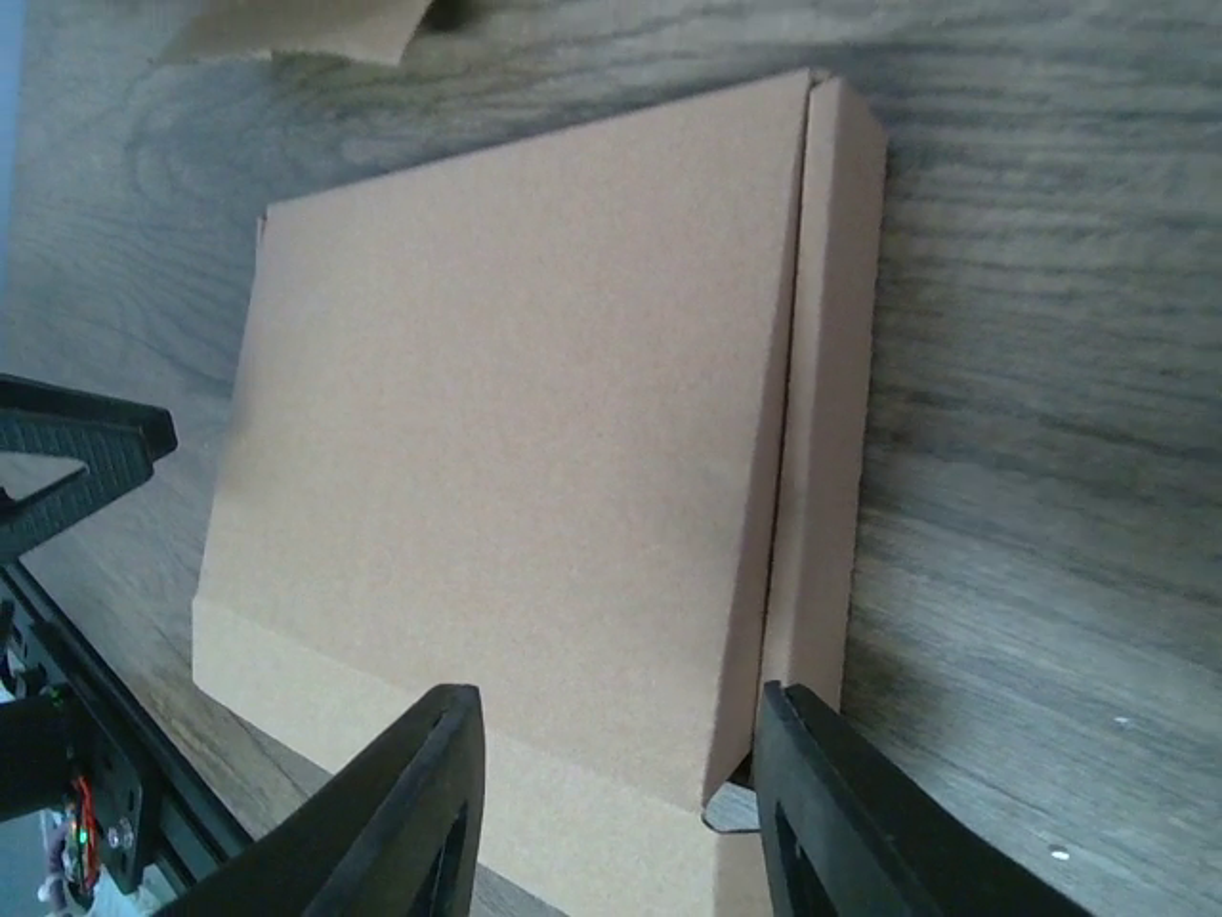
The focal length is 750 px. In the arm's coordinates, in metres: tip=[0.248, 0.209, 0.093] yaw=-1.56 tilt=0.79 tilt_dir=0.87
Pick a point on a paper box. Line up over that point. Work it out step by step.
Paper box: at (545, 449)
Where the gripper would land: (782, 661)
Offset right in the picture ≈ -0.048 m
Offset up in the picture ≈ 0.039 m
Picture right, in the arm's axes = (cos(yaw), sin(yaw)) = (cos(-1.56), sin(-1.56)) = (0.011, -1.000)
Picture up, in the arm's axes = (-sin(yaw), cos(yaw)) = (1.000, 0.011)
Move = offset right × picture right + offset up × picture up = -0.048 × (0.011, -1.000) + 0.039 × (1.000, 0.011) = (0.038, 0.048) m
Target = tip + move = (0.248, 0.209) + (0.038, 0.048) = (0.286, 0.257) m
Length of the move = √(0.038² + 0.048²) = 0.061 m
Lined up already (within 0.02 m)? 0.061 ≥ 0.02, so no
